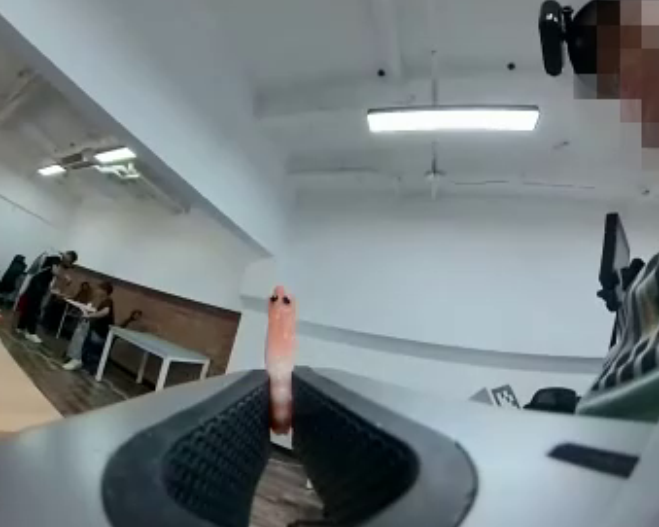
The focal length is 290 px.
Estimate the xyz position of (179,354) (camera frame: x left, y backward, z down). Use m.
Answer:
(1.668, -3.070, 1.098)

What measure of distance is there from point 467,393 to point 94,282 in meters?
5.846

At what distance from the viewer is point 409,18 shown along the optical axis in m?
1.729

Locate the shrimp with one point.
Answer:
[278, 337]

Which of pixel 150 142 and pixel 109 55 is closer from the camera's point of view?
pixel 109 55

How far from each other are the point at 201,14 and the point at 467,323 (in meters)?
3.632

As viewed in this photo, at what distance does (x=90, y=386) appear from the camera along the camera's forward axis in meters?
2.657

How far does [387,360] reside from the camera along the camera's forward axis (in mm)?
2984

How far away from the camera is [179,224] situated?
4.204 metres

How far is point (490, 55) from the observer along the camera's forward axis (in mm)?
1877

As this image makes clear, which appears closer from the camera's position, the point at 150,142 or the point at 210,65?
the point at 150,142

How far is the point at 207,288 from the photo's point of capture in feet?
12.275

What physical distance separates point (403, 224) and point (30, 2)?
11.660 ft

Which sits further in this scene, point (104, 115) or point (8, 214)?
point (8, 214)

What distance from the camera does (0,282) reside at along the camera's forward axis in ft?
11.545

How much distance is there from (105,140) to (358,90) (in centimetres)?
396.1

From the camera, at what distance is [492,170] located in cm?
285.3

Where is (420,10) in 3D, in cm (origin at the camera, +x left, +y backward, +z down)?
(-73.8, -165.9, -175.3)
